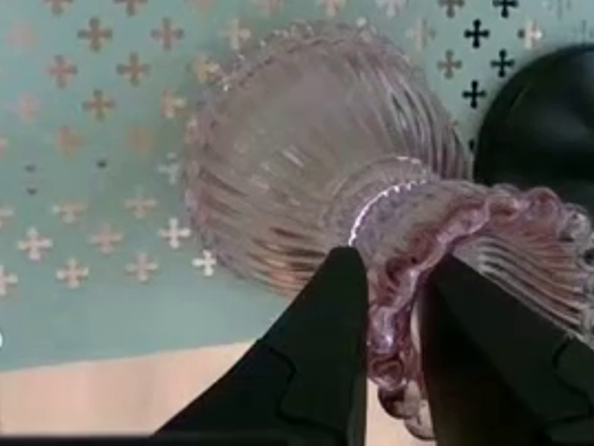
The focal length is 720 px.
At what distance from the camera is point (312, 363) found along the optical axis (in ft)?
0.23

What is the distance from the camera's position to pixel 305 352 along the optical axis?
0.242 feet

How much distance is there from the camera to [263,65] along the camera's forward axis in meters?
0.17

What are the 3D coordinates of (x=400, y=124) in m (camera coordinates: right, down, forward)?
(0.024, -0.023, 0.162)

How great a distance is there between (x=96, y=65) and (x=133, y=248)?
4.5 centimetres

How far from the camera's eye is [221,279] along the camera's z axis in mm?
187

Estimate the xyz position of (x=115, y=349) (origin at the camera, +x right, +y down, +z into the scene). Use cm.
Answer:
(-4.5, 3.1, 18.4)

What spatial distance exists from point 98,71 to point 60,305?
0.06m

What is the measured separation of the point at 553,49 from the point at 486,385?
0.15 m

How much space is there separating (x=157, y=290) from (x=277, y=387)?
12.1cm

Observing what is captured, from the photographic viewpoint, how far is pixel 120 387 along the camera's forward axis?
1.136 feet

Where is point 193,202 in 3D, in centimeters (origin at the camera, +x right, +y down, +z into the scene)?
(-2.5, -0.5, 17.7)

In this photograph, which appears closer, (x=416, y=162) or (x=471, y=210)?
(x=471, y=210)

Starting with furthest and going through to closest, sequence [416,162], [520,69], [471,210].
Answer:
[520,69] > [416,162] > [471,210]

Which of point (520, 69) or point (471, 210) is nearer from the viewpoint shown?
point (471, 210)

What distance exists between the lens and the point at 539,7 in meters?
0.19

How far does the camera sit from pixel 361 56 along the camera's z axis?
171 millimetres

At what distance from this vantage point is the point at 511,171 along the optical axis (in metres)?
0.19

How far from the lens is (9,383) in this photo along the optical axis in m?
0.33

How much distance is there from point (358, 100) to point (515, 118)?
0.05 m

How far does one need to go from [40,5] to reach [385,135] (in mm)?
82

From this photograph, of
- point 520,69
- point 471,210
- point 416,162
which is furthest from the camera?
point 520,69

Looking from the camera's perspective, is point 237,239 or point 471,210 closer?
point 471,210
